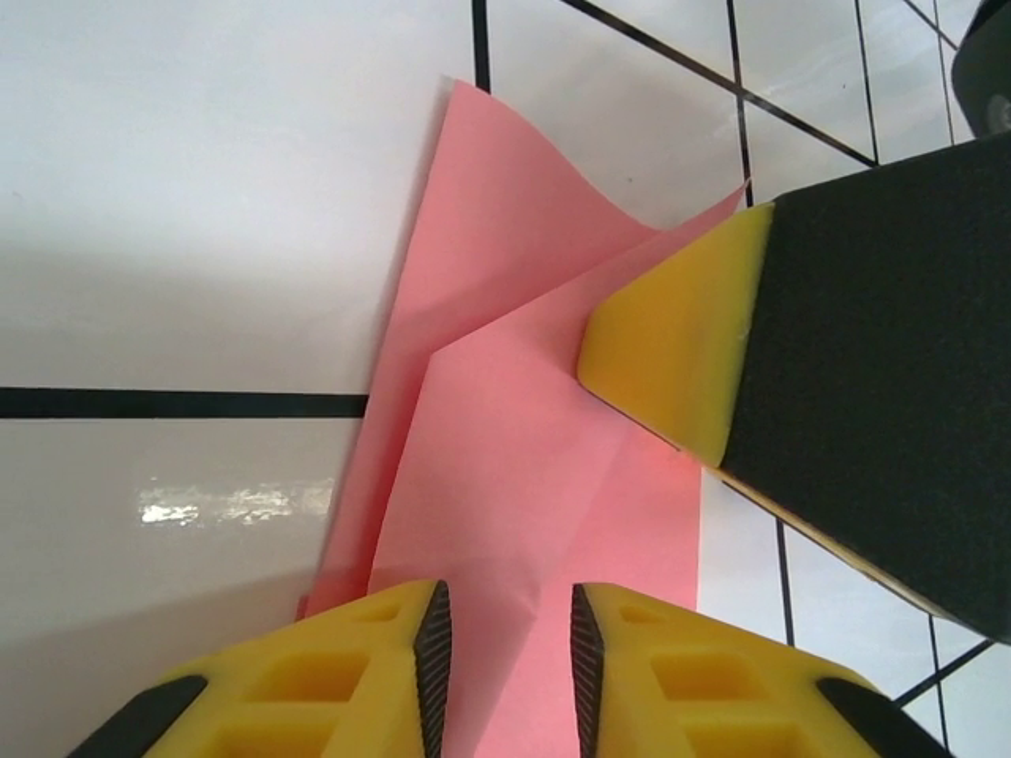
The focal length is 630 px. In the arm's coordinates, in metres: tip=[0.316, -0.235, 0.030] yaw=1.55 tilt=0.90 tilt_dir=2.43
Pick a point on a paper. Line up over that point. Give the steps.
Paper: at (531, 490)
Going straight down, the gripper lands at: (435, 593)
Error right in the image ≈ 0.021 m
Error up in the image ≈ 0.017 m
Image right, in the arm's axes = (cos(yaw), sin(yaw)) = (cos(1.55), sin(1.55)) = (0.021, 1.000)
Image up, in the arm's axes = (-sin(yaw), cos(yaw)) = (-1.000, 0.021)
Move = error right × image right + error up × image up = 0.021 × (0.021, 1.000) + 0.017 × (-1.000, 0.021) = (-0.017, 0.021) m
Goal = tip + move = (0.316, -0.235) + (-0.017, 0.021) = (0.299, -0.214) m
Distance to move = √((-0.017)² + 0.021²) = 0.027 m
Lined up to begin with (within 0.02 m)? 0.027 ≥ 0.02, so no
